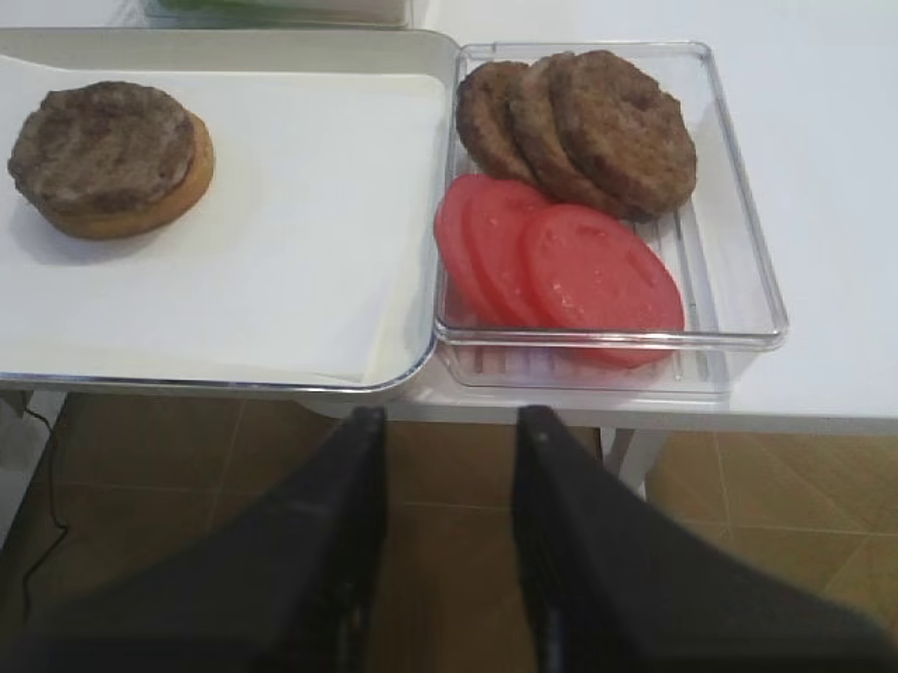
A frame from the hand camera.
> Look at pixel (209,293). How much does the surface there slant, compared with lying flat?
Approximately 0°
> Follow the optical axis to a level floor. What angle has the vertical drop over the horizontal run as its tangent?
Approximately 56°
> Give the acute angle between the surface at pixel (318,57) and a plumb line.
Approximately 14°
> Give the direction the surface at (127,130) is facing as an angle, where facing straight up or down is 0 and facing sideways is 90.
Approximately 4°
